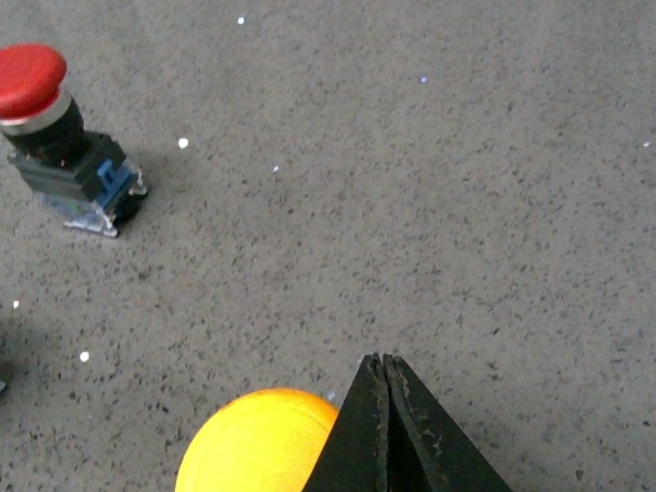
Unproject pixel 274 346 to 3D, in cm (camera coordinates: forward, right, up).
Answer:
(19.2, -2.1, -3.9)

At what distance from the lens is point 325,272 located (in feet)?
0.687

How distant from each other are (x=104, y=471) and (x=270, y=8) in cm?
29.5

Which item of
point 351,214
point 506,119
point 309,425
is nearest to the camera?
point 309,425

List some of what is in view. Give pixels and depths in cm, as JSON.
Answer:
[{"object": "round yellow cap", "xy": [250, 475], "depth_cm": 9.1}]

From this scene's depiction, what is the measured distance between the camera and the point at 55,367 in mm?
192

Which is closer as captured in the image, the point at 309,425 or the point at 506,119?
the point at 309,425

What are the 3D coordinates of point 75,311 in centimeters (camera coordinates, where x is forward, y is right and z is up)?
(20.6, -10.6, -2.8)

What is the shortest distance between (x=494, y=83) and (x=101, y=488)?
0.260 metres

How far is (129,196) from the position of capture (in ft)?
0.764

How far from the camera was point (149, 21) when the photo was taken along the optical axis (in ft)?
1.124

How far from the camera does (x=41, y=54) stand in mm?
178

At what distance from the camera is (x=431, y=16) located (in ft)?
1.024

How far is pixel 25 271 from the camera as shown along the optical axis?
22.1 cm

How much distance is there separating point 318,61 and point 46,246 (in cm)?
17.9

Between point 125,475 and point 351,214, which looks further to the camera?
point 351,214

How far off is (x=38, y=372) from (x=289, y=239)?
11.4cm

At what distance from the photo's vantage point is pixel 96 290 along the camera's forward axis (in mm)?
212
